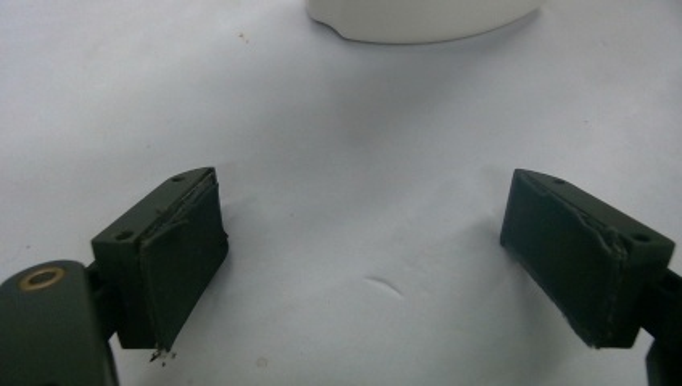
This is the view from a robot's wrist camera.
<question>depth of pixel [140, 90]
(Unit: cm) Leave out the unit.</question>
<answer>12.4</answer>
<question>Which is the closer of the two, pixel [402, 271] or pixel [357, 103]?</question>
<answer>pixel [402, 271]</answer>
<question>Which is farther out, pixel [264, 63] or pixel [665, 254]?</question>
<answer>pixel [264, 63]</answer>
